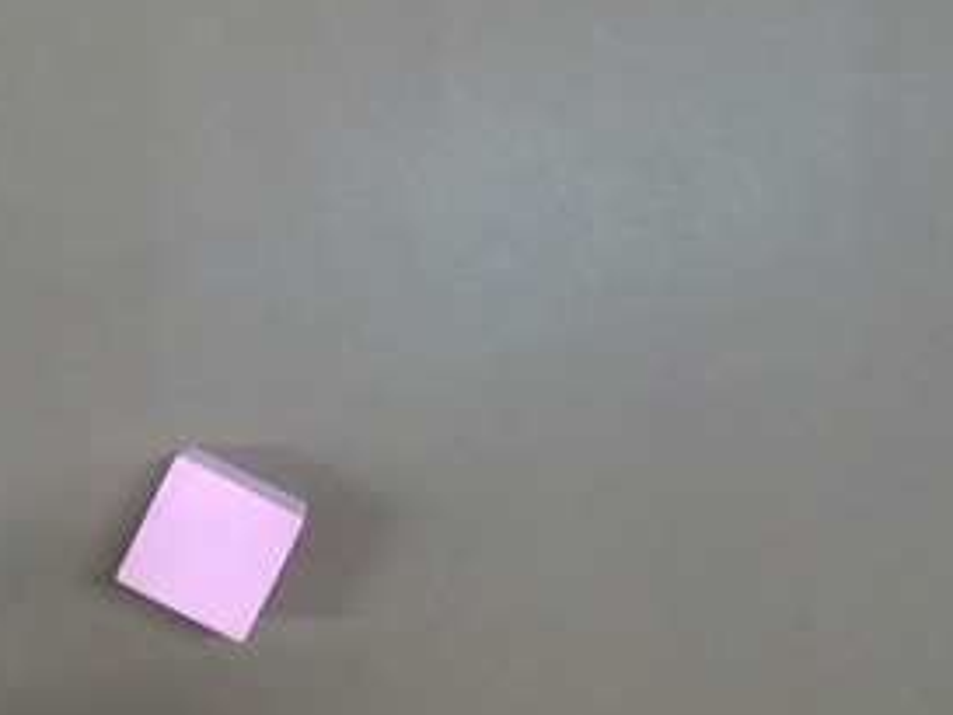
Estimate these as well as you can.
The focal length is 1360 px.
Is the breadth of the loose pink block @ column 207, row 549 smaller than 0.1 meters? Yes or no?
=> Yes
